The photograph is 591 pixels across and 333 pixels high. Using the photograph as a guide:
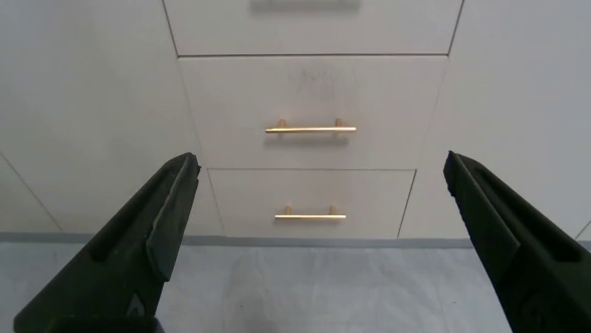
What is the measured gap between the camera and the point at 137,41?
463mm

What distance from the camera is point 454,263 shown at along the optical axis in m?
0.771

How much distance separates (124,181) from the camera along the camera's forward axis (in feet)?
2.169

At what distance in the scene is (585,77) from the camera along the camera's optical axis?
46.2cm

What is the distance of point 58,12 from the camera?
0.440 metres

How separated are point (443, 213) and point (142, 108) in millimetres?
603

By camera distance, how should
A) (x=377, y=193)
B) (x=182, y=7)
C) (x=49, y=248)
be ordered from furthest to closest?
1. (x=49, y=248)
2. (x=377, y=193)
3. (x=182, y=7)

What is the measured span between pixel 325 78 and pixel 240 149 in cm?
19.9

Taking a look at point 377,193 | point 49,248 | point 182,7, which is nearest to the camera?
point 182,7

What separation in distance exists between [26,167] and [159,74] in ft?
1.266

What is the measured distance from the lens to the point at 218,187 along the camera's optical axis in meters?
0.654

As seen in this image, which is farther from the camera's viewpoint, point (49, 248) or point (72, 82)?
point (49, 248)

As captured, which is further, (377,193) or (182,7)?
(377,193)

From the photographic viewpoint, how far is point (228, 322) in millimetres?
710

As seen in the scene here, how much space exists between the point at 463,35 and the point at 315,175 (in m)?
0.322

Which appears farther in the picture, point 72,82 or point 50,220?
point 50,220

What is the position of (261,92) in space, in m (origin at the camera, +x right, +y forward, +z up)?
(-0.051, 0.506, 0.114)

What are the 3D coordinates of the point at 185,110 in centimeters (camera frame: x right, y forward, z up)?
(-18.0, 54.0, 9.2)

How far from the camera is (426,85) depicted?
48.1 cm

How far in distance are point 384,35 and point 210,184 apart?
416mm

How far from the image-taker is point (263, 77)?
49.1 cm

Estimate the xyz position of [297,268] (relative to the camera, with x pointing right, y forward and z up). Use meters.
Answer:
(0.004, 0.792, -0.248)

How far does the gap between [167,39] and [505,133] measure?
54.5 centimetres
